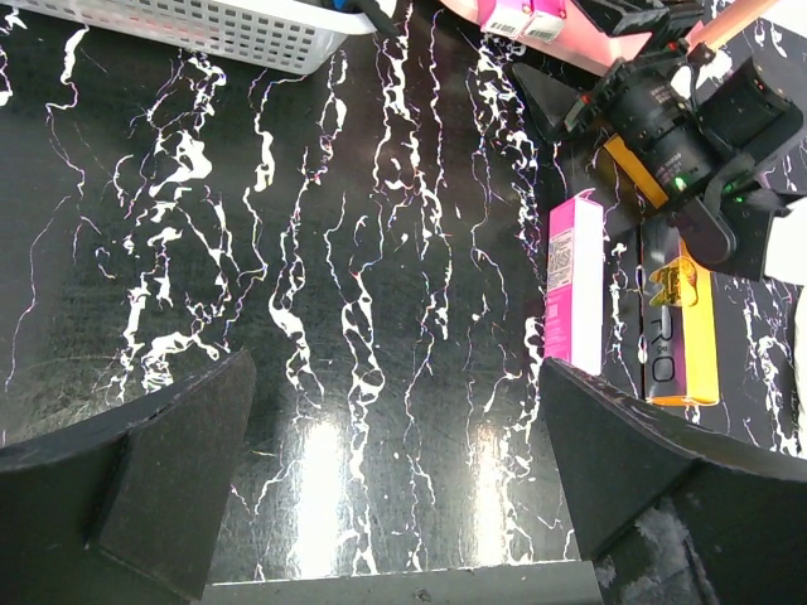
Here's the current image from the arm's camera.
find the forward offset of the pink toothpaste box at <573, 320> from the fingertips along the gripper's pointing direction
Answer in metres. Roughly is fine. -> 0.18 metres.
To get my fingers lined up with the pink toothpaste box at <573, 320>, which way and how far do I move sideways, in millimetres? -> 141 millimetres right.
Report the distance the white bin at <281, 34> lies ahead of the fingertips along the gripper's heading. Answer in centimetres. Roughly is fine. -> 28 centimetres.
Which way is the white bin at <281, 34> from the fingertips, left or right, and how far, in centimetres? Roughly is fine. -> 9 centimetres left.
